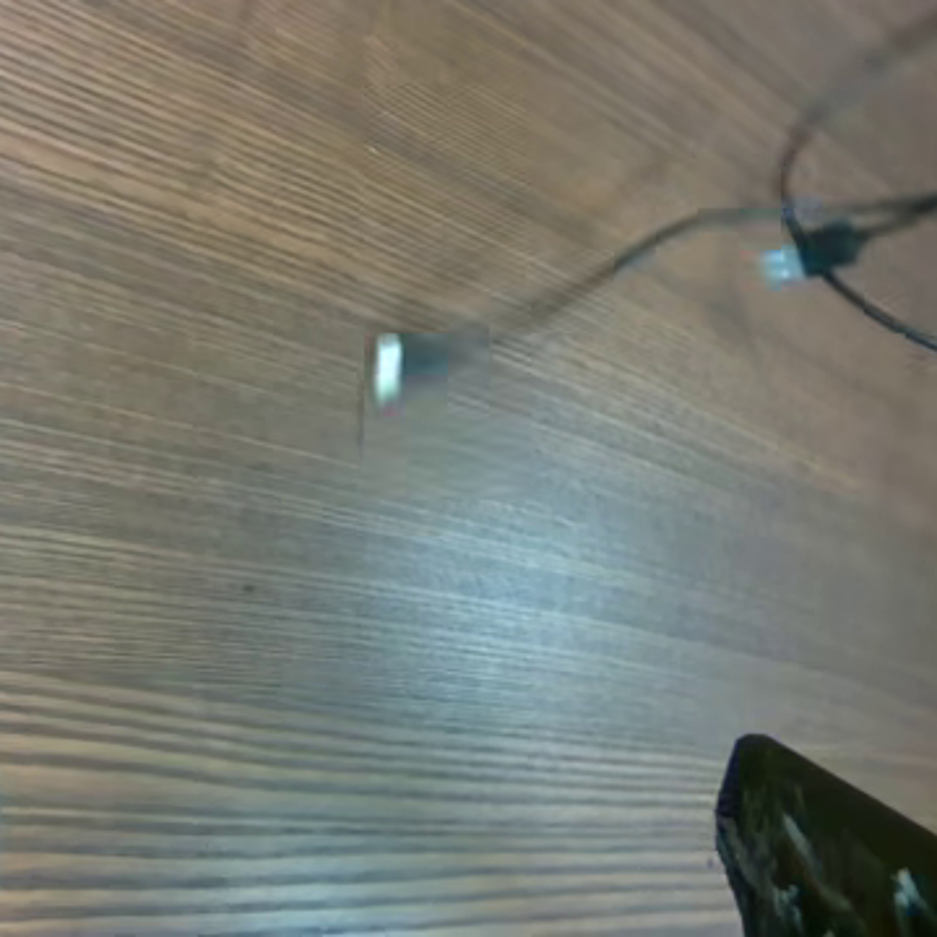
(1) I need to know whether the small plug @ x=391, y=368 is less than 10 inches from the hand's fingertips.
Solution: yep
